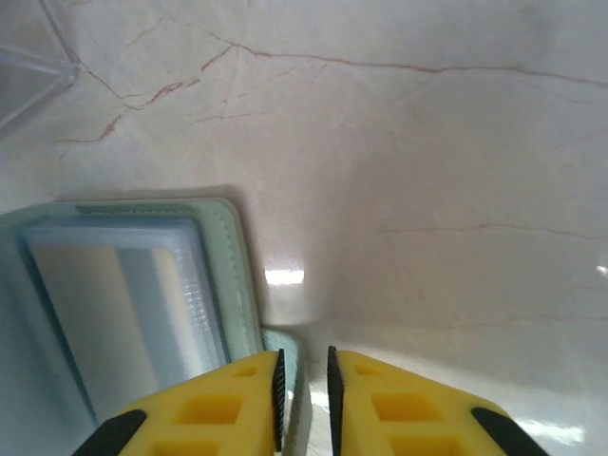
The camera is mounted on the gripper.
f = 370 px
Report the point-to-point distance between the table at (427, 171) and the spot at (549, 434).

About 73 millimeters.

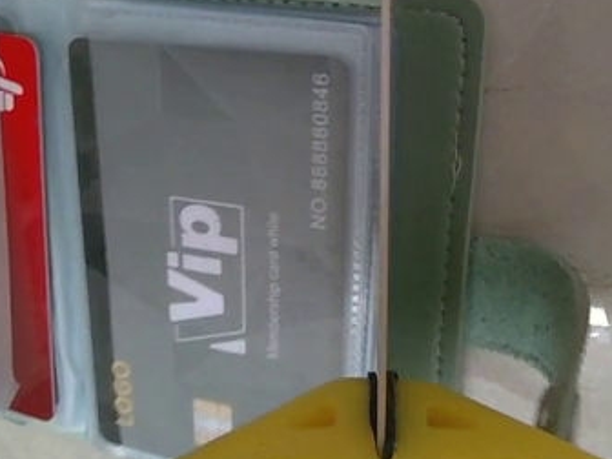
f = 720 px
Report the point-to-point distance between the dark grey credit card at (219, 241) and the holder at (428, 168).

About 41 millimeters.

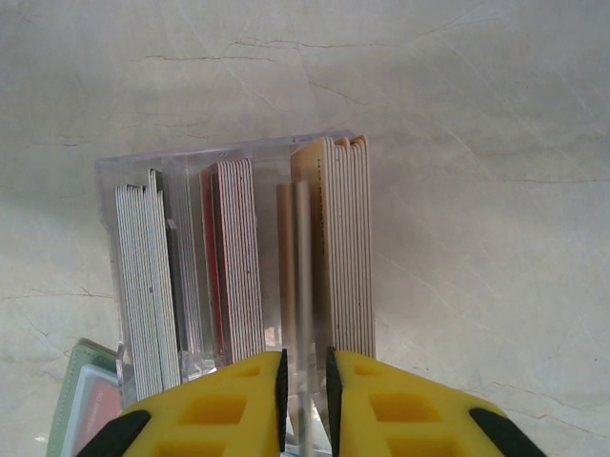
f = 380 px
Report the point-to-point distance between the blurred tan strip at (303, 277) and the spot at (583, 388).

About 142 millimeters.

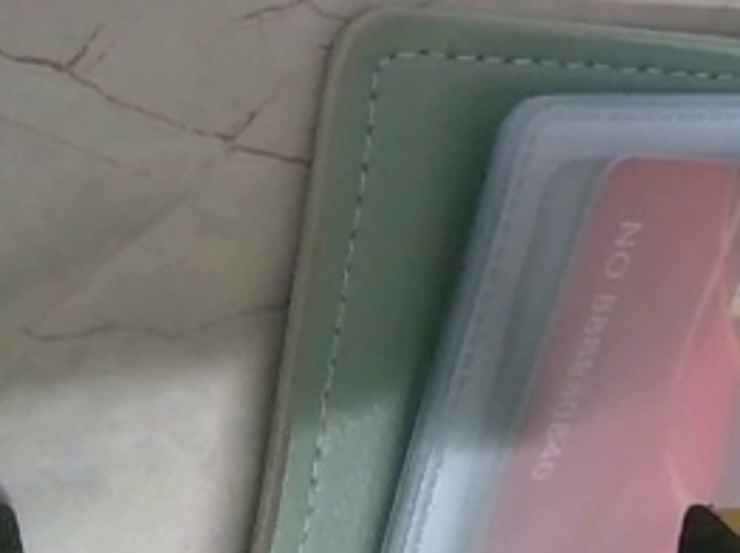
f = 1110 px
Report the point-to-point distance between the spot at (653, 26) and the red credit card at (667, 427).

About 41 millimeters.

